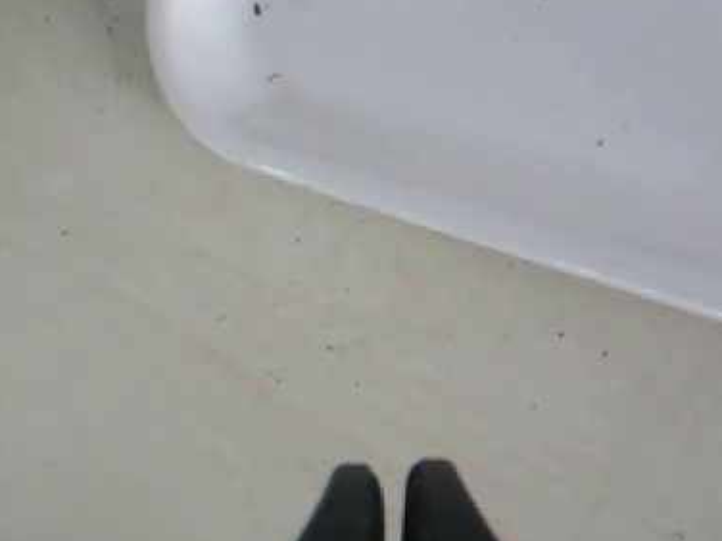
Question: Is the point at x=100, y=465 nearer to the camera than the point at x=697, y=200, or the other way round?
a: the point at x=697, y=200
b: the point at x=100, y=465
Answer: a

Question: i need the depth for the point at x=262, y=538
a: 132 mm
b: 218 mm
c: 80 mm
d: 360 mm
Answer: b

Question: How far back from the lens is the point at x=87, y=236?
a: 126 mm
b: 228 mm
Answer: b

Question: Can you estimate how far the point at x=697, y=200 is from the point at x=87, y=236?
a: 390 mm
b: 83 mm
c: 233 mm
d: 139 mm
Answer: d

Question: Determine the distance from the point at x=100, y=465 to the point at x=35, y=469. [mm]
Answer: 20 mm

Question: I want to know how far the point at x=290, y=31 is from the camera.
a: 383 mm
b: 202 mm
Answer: b

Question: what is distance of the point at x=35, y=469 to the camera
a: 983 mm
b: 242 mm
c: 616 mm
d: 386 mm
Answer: b

